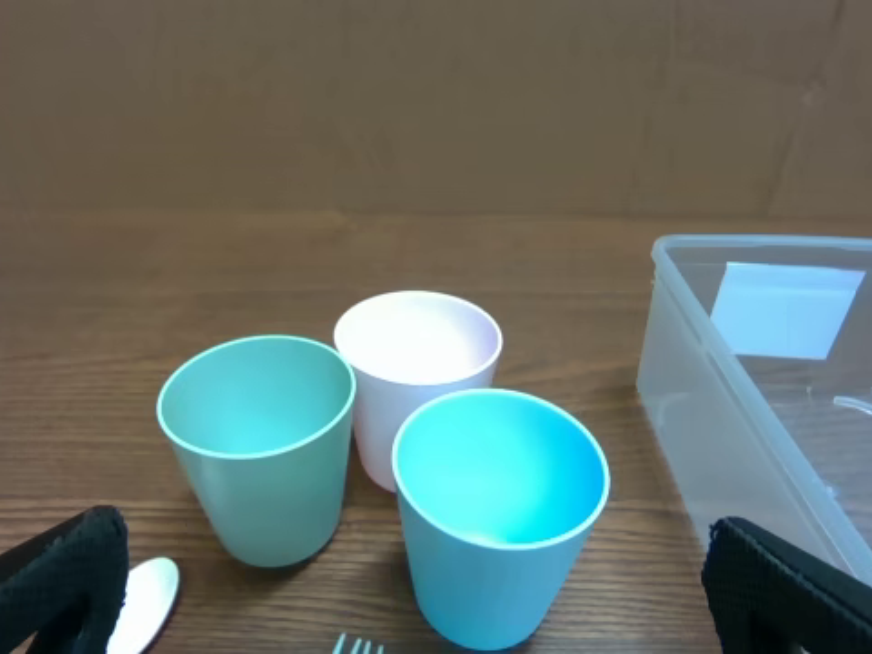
(1) How much further along its pointing direction must the tool tip go to reach the level of the teal cup seen at (257, 400)? No need to be exact.
Solution: 17 cm
(2) how far left right up down to get on the white spoon
No need to be exact.
Solution: Left by 11 cm; down by 14 cm
(3) left or right for the container seen at (822, 369)
Solution: Right
(4) Forward gap along the gripper's pointing direction between gripper tips and the container seen at (822, 369)? No need to be exact.
Solution: 25 cm
(5) Left or right of the gripper: the teal cup seen at (257, 400)?
Solution: Left
(6) What is the distance between the camera and the white spoon? No need to be exact.
Solution: 25 cm
